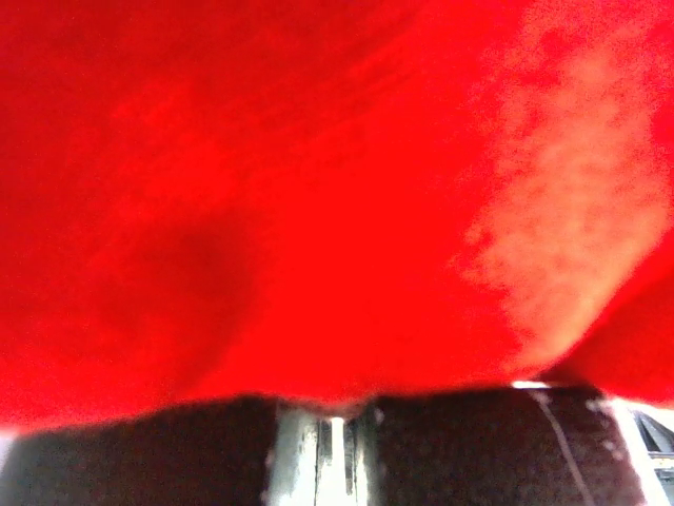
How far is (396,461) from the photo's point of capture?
0.032 meters

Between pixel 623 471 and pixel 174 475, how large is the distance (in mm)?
34

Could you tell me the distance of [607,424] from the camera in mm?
32

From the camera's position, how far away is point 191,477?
3.1 cm

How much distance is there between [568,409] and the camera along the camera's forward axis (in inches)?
1.32

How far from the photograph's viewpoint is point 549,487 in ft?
0.098

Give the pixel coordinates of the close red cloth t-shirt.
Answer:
(263, 190)

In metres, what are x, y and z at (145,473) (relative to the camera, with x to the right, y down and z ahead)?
(-0.015, 0.016, 0.031)

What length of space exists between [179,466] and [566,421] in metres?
0.030

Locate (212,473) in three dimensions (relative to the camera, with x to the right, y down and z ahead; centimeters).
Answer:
(-1.0, 1.7, 3.1)

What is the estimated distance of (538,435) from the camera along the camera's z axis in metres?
0.032

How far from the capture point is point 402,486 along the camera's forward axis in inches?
1.21

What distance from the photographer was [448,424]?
0.033 metres
